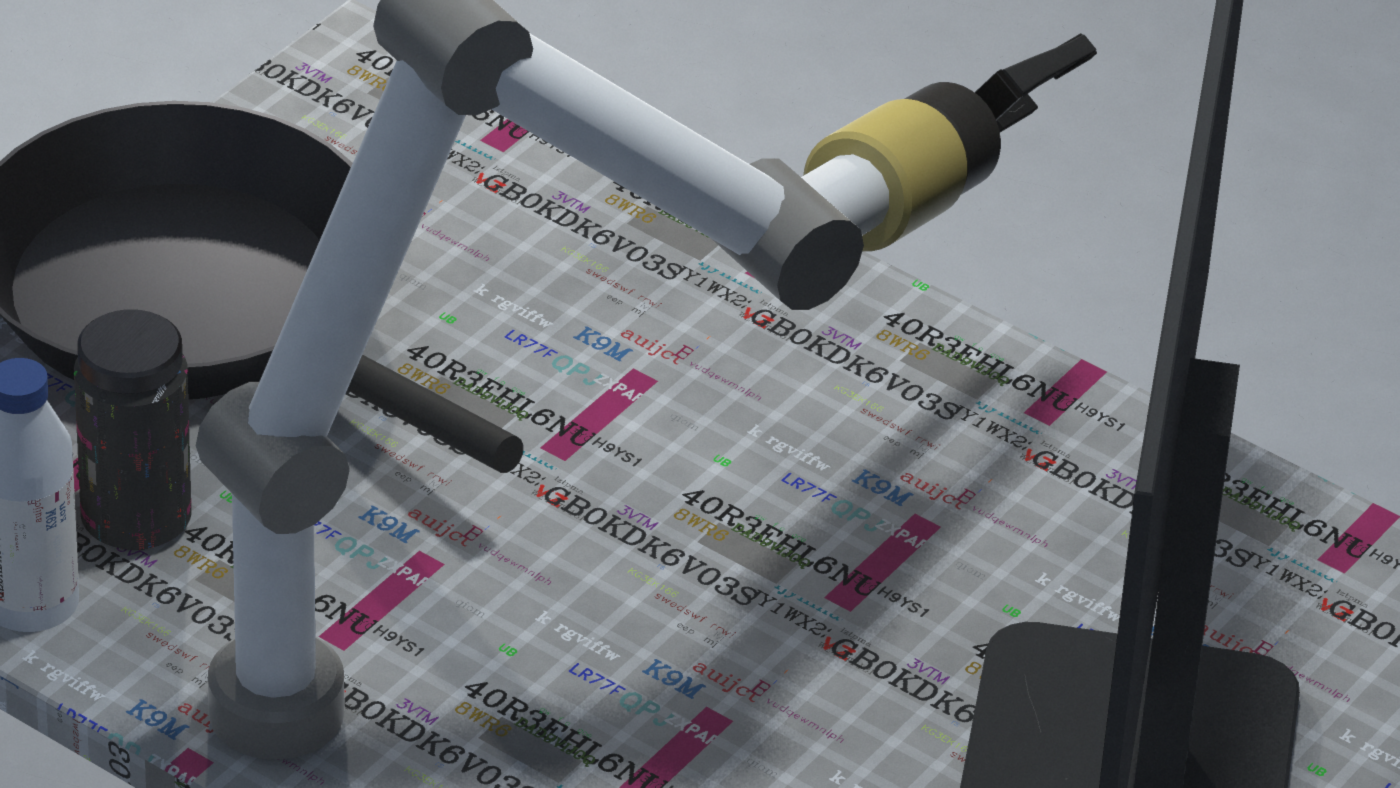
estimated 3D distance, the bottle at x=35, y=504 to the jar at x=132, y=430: 0.08 m
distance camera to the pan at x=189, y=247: 3.28 m
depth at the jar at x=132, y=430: 3.02 m
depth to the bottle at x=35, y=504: 2.98 m
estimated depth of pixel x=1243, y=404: 4.21 m
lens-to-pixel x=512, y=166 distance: 3.35 m
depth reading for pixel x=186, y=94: 4.44 m
